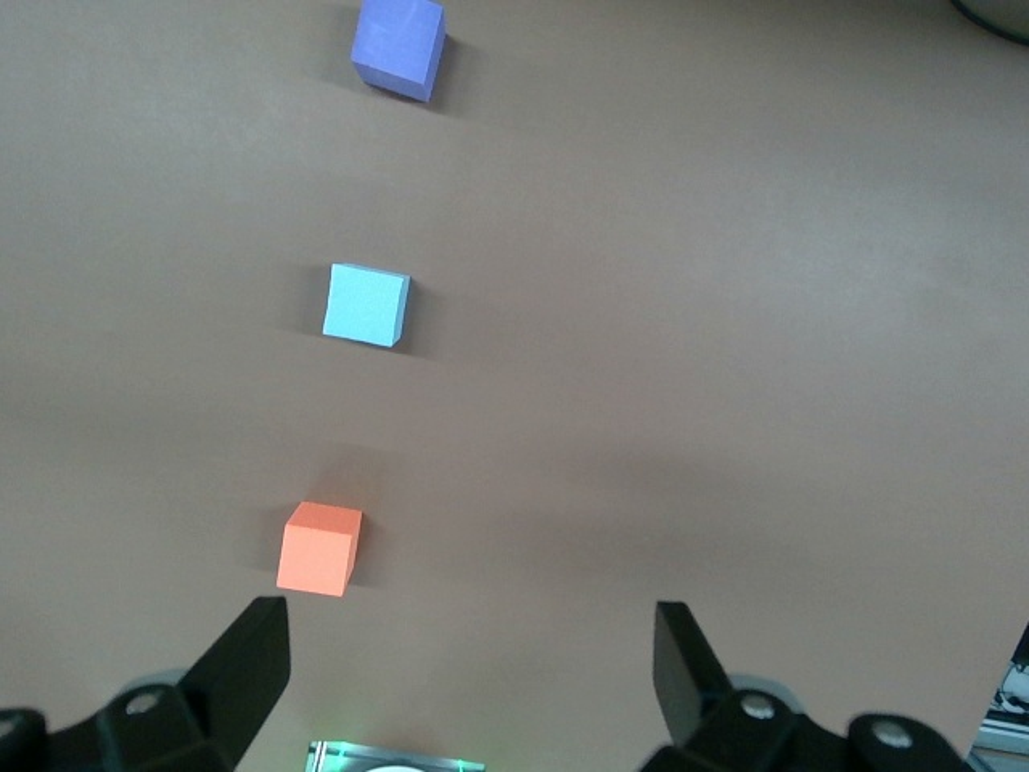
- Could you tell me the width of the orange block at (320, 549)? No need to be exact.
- About 7 cm.
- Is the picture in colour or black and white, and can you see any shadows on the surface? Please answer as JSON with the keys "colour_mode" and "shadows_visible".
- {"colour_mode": "colour", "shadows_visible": true}
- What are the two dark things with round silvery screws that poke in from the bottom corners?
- Black gripper fingers
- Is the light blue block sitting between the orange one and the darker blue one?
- Yes, it's between them.
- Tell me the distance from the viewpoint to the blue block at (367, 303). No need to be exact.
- About 51 cm.
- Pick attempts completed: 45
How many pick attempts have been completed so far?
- So far, 45 pick attempts have been completed.
